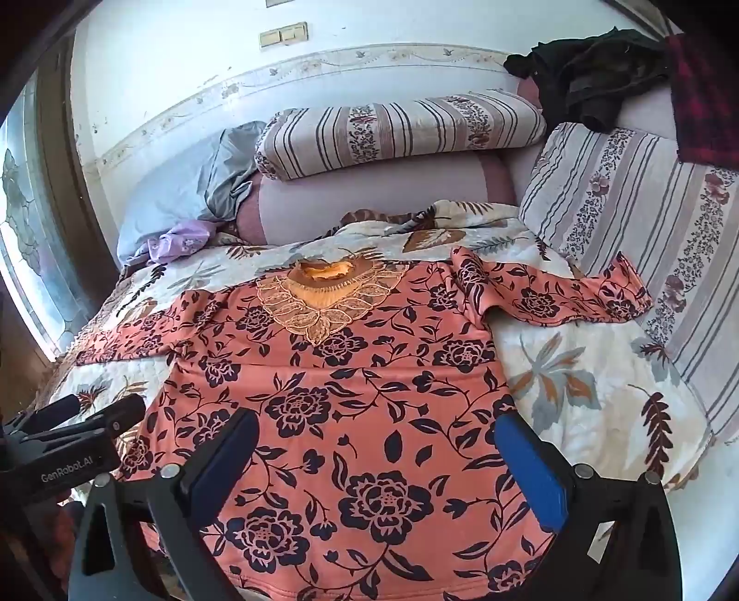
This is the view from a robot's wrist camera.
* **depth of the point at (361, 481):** 0.230 meters
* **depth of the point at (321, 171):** 0.641 meters
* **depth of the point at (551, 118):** 0.491 meters
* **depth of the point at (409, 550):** 0.180 meters
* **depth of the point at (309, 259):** 0.602 meters
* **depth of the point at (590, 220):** 0.426 meters
